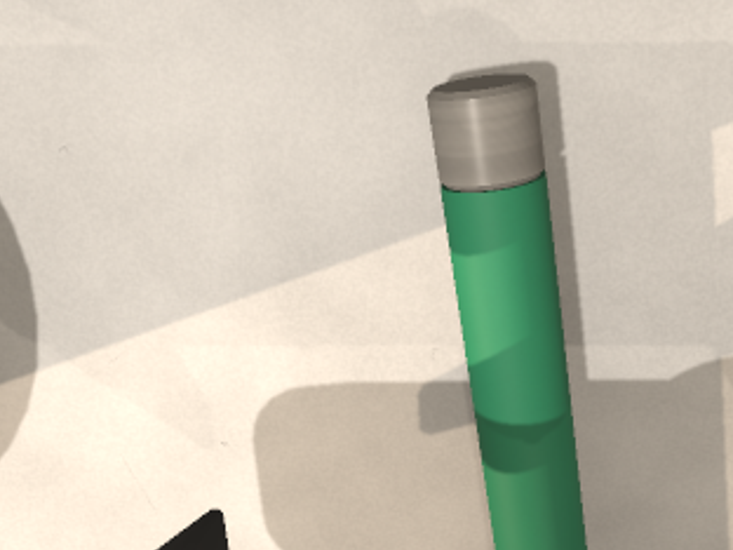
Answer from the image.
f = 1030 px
Query: Estimate depth: the marker located at column 515, row 356.
A) 165 mm B) 77 mm
Result: A
Query: What's the straight distance from point column 19, row 255 over to the marker located at column 515, row 356?
A) 88 mm B) 168 mm
Result: A
Query: How far is point column 240, row 81 from point column 137, row 468?
A) 76 mm B) 122 mm
Result: A
Query: what is distance of point column 19, row 255 to the camera
A) 190 mm B) 808 mm C) 499 mm D) 308 mm
Result: A
Query: From this vantage point, how far off is point column 207, row 280?
A) 111 mm B) 315 mm C) 531 mm D) 187 mm
Result: D
